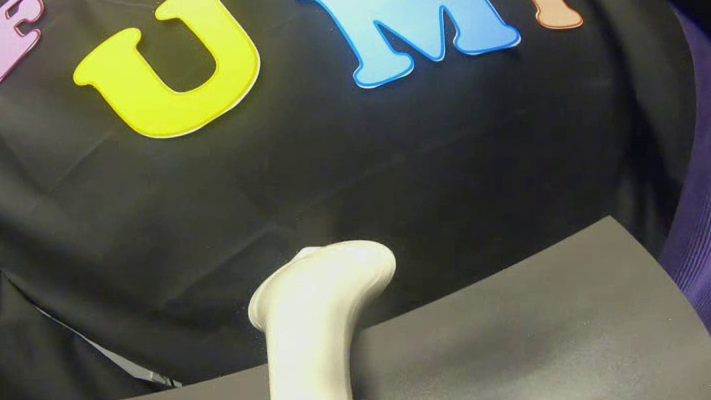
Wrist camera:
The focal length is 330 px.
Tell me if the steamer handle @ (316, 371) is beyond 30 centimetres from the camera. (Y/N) N
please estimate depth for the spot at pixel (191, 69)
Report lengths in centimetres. Depth: 47.8 centimetres.
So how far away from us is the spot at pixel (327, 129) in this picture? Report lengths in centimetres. It's about 57.7 centimetres away.
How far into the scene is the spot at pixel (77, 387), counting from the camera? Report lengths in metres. 0.397 metres from the camera.
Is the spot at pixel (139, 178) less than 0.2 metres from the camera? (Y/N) N
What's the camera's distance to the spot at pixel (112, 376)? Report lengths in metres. Close to 0.488 metres.
